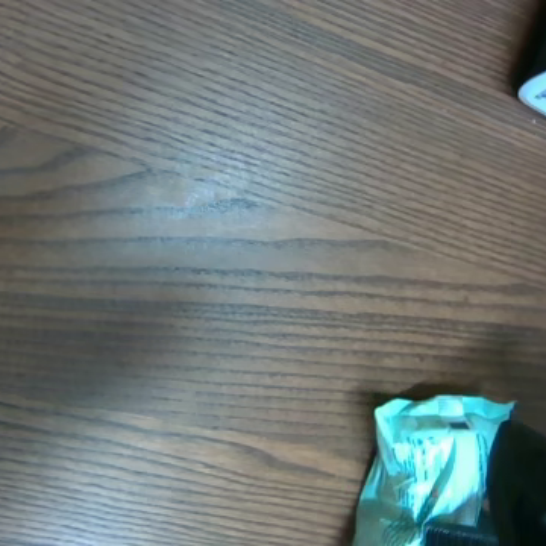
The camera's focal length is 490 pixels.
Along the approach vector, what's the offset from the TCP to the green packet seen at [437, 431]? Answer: Approx. 0.120m.
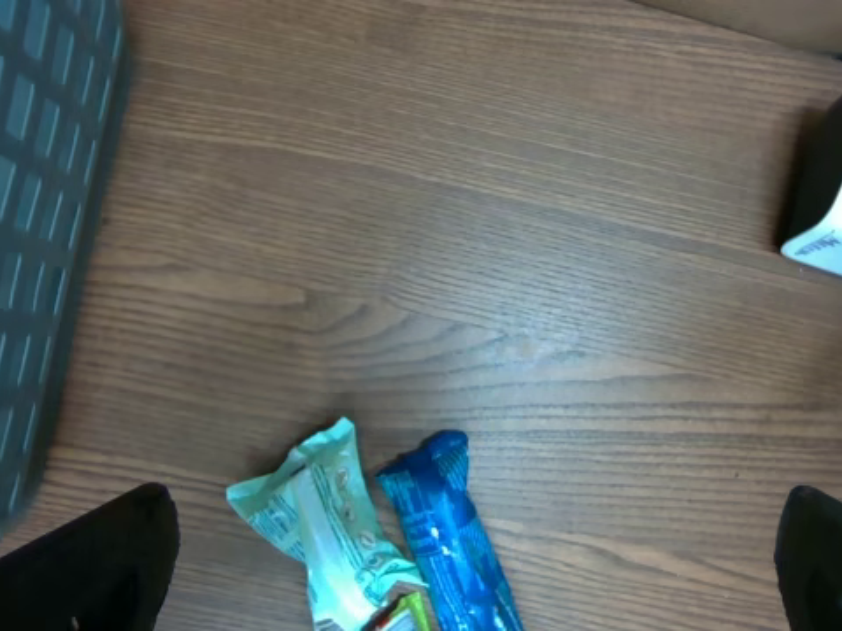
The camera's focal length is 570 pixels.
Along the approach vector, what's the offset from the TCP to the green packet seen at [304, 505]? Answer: Approx. 0.164m.
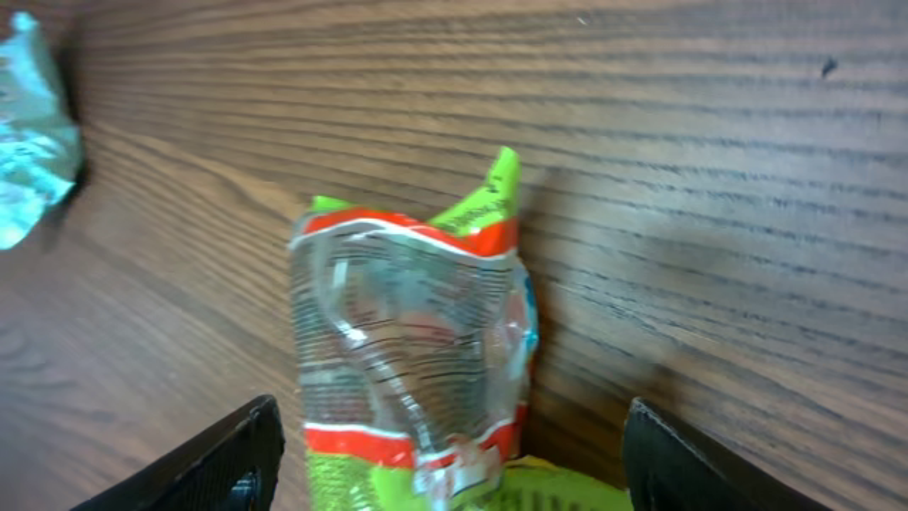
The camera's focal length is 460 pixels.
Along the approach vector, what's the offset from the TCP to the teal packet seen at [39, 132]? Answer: Approx. 0.206m.
